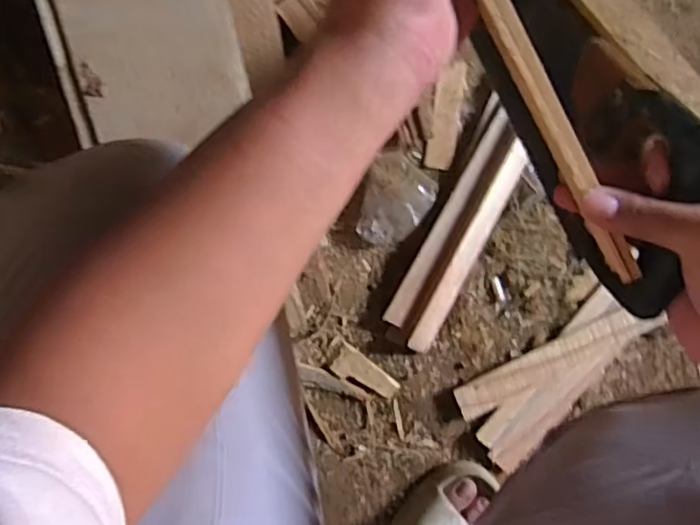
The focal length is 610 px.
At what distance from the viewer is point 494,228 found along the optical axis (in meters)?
0.706

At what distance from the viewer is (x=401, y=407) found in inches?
28.41

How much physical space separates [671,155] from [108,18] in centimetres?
40.4

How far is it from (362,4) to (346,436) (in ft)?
1.813

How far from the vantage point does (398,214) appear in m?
0.687

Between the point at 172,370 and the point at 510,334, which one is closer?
the point at 172,370

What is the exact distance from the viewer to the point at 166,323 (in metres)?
0.275

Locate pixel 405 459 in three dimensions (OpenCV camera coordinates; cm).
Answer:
(6.7, 22.8, 72.8)

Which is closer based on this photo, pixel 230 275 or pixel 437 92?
pixel 230 275

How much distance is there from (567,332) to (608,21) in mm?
366

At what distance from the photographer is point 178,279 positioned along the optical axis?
0.276 metres

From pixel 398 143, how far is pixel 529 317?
0.847 feet

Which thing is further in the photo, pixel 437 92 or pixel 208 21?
pixel 437 92

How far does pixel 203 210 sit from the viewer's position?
11.01 inches

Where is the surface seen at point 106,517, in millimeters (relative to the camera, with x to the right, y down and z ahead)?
(-98, 103, 263)

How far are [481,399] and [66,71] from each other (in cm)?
53.4

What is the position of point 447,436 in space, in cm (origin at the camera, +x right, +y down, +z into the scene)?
(11.6, 20.3, 72.8)

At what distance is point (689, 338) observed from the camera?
33.7 centimetres

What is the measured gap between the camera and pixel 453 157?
0.694 m

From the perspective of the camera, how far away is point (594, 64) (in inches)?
15.30

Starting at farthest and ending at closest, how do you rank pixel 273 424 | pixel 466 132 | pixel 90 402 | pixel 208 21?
pixel 466 132, pixel 208 21, pixel 273 424, pixel 90 402

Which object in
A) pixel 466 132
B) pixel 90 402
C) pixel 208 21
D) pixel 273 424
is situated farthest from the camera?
pixel 466 132

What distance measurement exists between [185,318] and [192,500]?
0.123 m
